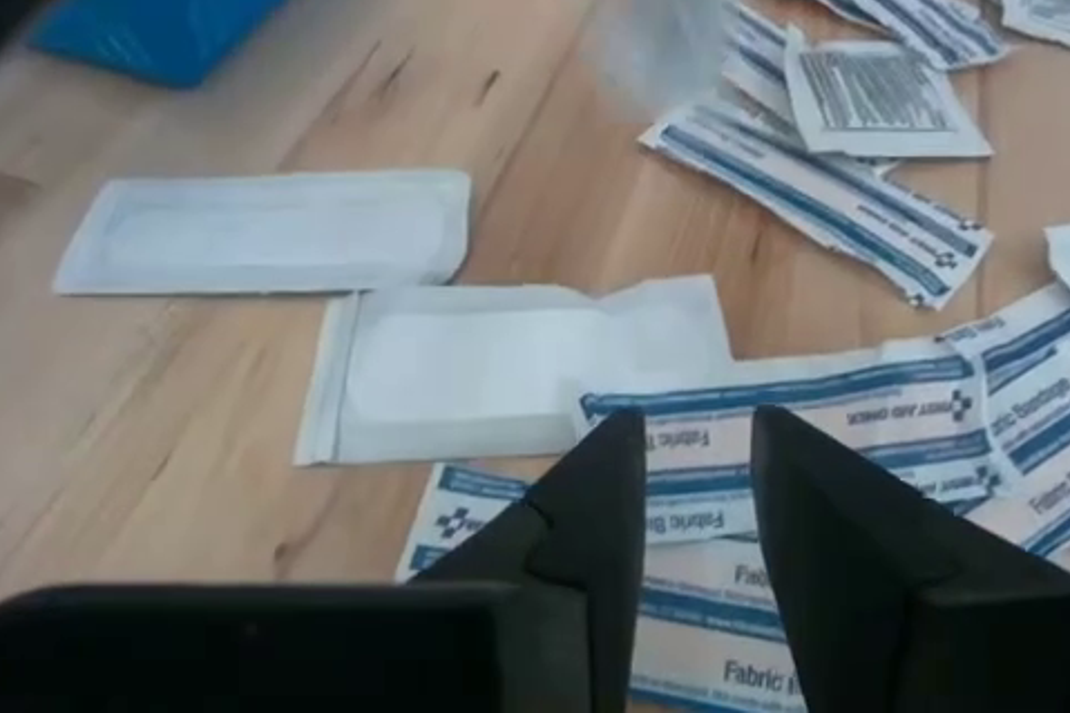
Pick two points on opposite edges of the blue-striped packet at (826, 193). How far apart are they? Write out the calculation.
True size ~ 8.9 cm
Endpoints: (682, 107), (968, 278)
Size in the image = sqrt((968 - 682)**2 + (278 - 107)**2) = 333 px
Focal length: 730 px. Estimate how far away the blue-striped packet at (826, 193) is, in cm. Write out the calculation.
Depth = focal length * true size / size in the image = 730 * 8.9 / 333 = 19.5 cm
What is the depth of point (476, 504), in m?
0.138
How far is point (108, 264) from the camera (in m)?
0.163
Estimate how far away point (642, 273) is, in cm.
17.1
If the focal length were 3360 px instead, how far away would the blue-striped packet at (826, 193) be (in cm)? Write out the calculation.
Depth = focal length * true size / size in the image = 3360 * 8.9 / 333 = 89.8 cm
